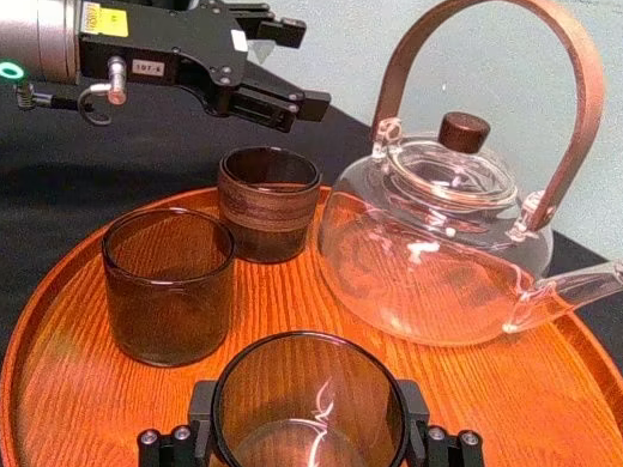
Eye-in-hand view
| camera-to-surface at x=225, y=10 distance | 12.4 in |
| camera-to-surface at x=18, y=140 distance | 17.2 in |
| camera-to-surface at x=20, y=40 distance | 9.6 in |
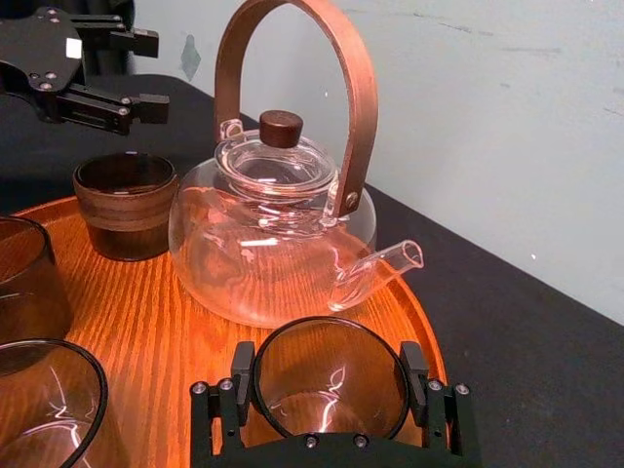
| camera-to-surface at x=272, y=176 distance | 8.7 in |
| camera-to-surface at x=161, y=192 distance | 10.5 in |
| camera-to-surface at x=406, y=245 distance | 7.7 in |
